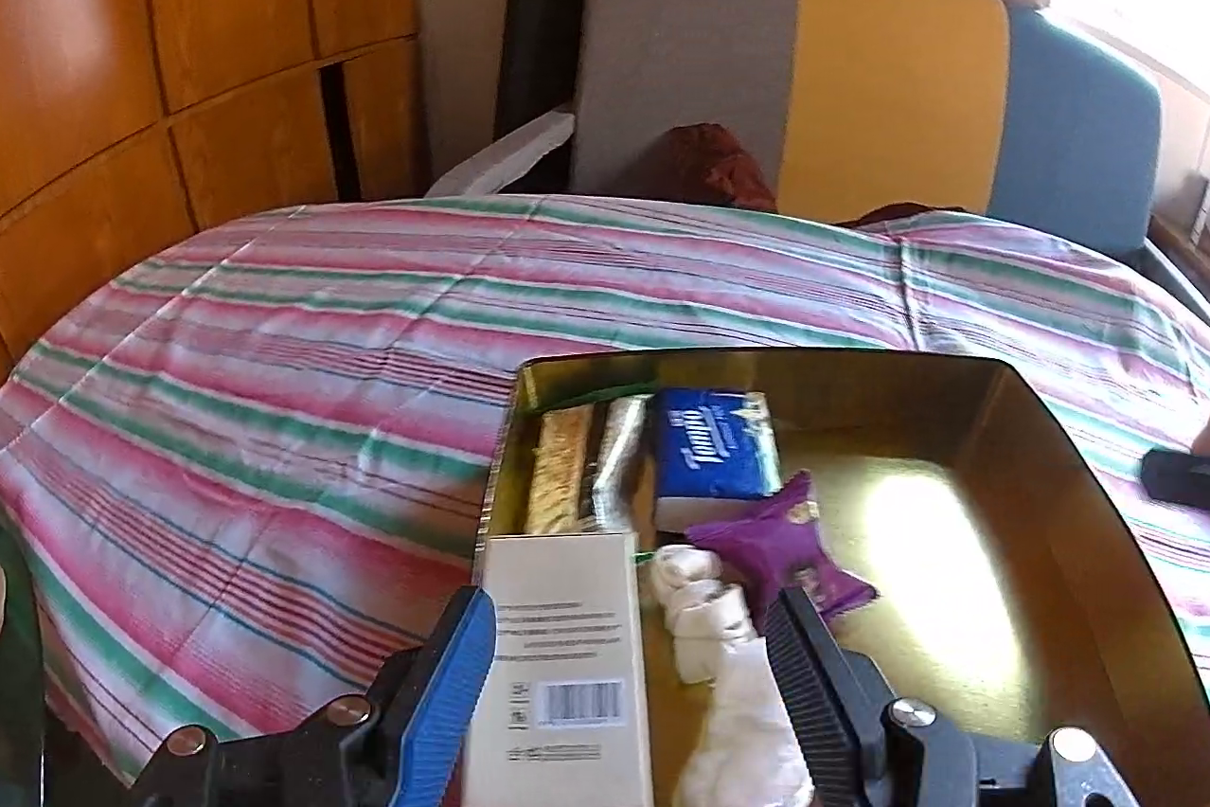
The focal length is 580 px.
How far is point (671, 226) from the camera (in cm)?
49.6
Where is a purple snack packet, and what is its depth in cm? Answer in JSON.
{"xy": [780, 553], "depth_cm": 20.3}
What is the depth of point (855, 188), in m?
0.864
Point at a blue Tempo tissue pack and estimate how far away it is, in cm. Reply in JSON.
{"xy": [713, 443], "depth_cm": 24.9}
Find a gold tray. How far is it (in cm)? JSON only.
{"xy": [1106, 538], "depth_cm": 20.0}
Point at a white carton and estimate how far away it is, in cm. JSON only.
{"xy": [562, 672], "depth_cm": 15.6}
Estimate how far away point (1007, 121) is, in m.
0.721
